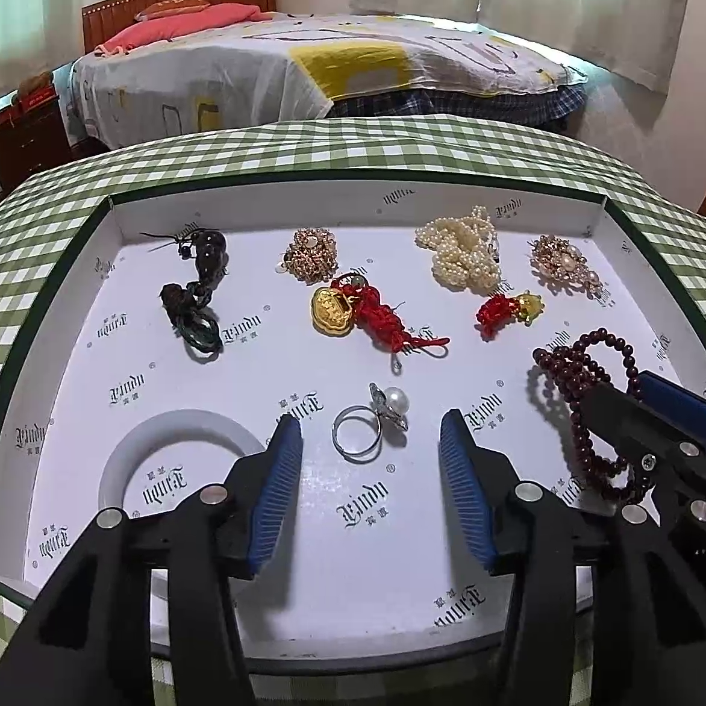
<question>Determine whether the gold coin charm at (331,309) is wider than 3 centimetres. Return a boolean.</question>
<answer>false</answer>
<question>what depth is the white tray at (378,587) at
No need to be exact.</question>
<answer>around 10 centimetres</answer>
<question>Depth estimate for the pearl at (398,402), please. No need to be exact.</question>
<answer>around 13 centimetres</answer>
